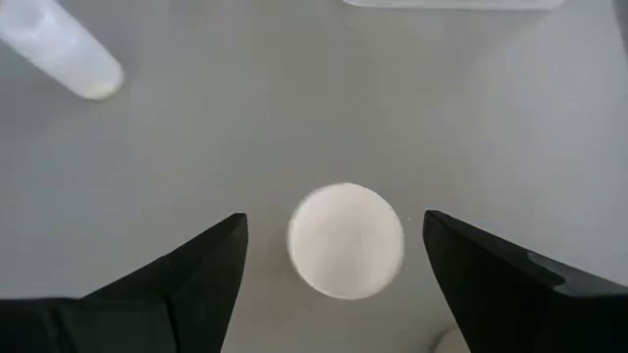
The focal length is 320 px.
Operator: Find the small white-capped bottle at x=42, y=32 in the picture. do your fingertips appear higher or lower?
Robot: lower
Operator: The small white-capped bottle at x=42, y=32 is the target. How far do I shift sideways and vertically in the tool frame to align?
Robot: left: 5.7 in and up: 2.6 in
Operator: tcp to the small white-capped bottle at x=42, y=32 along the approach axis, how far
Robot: 2.9 in
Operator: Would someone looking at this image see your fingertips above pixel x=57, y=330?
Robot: yes
